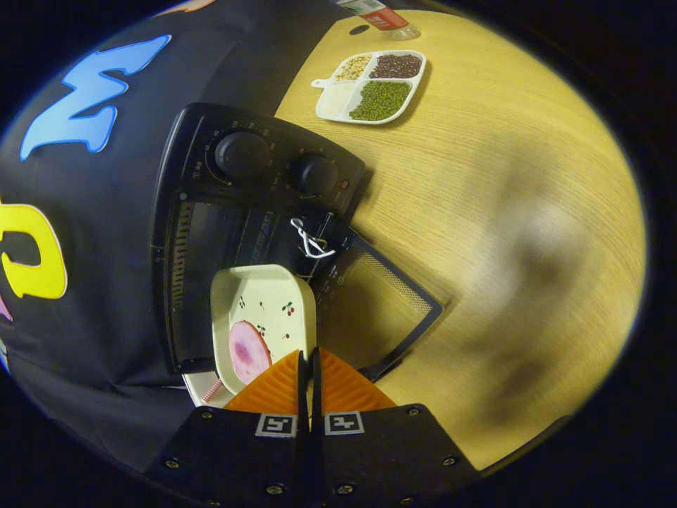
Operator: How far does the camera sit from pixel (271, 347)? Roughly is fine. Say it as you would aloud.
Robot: one hundred sixty-nine millimetres
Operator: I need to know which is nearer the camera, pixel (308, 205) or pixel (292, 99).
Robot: pixel (308, 205)
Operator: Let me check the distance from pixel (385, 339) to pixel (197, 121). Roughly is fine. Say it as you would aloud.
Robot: two hundred twenty-five millimetres
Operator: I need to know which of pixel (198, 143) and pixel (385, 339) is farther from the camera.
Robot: pixel (385, 339)
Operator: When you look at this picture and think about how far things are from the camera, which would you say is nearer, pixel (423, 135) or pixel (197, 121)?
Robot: pixel (197, 121)
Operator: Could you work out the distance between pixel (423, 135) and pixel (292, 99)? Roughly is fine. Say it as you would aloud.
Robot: two hundred eighty-seven millimetres
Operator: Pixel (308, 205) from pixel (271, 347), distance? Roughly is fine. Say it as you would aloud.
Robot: one hundred forty-five millimetres
